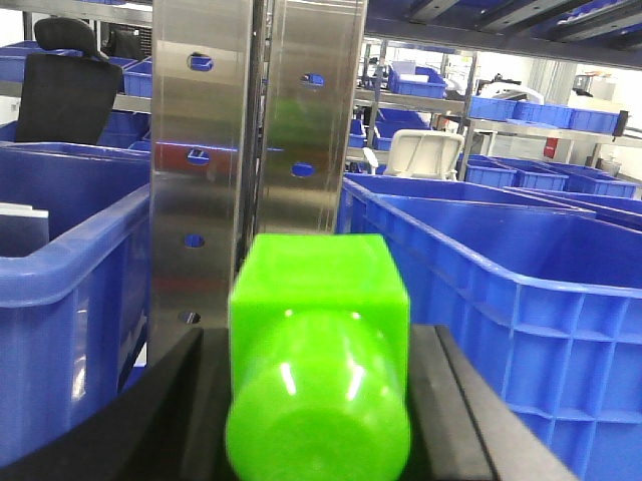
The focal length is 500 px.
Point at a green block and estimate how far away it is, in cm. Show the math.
Location: (319, 310)
Edge pixels: (231, 357), (406, 357)
Span in the image = 406 - 231 = 175 px
Physical span ≈ 3.2 cm
Depth = focal length × physical span / span in the image = 500 × 3.2 / 175 = 9.1 cm
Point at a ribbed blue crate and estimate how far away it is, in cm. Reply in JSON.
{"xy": [70, 308], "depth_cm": 23.0}
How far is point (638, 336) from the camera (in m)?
0.285
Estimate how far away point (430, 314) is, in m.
0.393
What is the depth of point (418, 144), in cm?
260.3
